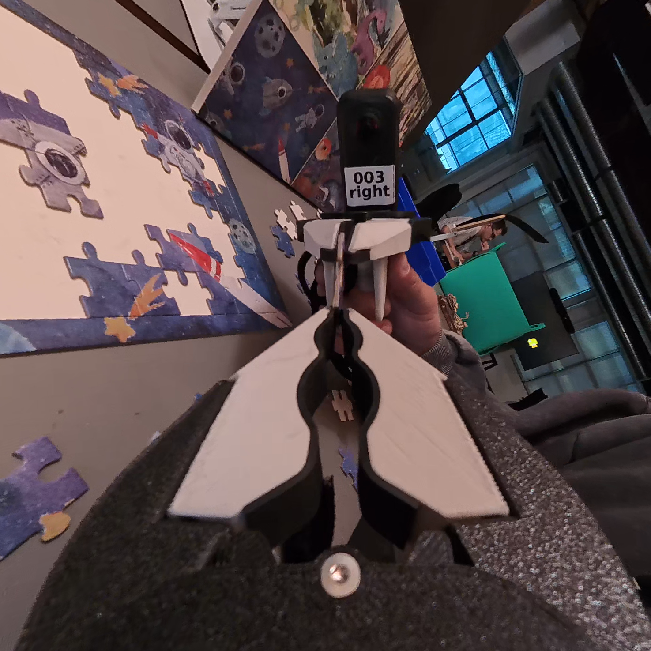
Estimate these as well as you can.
Measured from the camera, point (175,103) is 0.33 metres away.
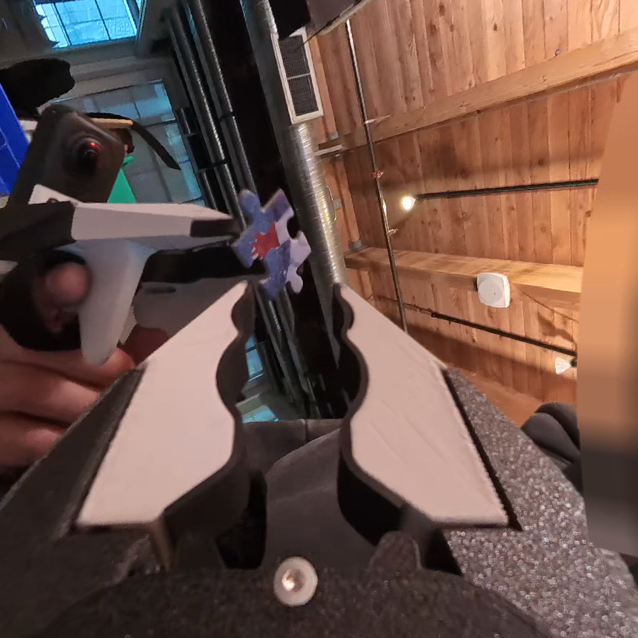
Measured from the camera, point (509,227) is 3.09 metres away.
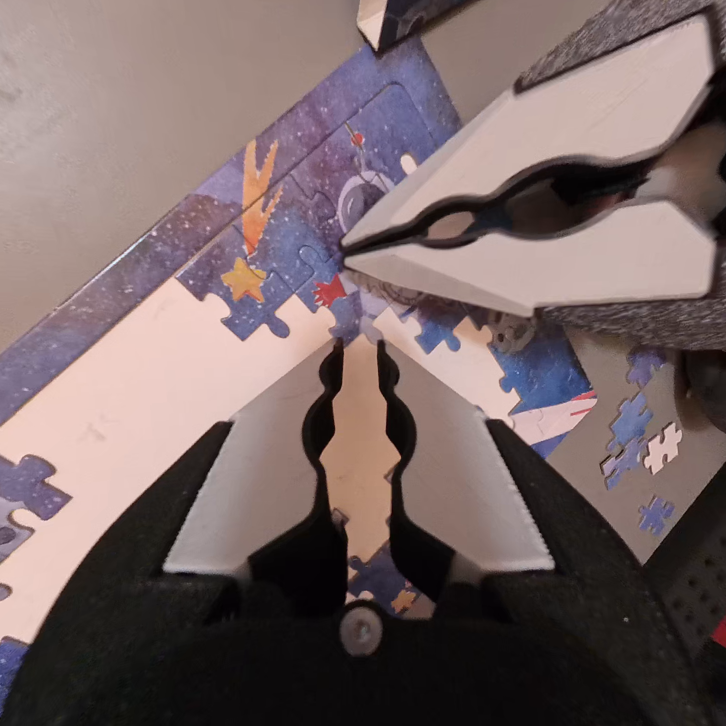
Measured from the camera, point (506,341) is 0.20 metres away.
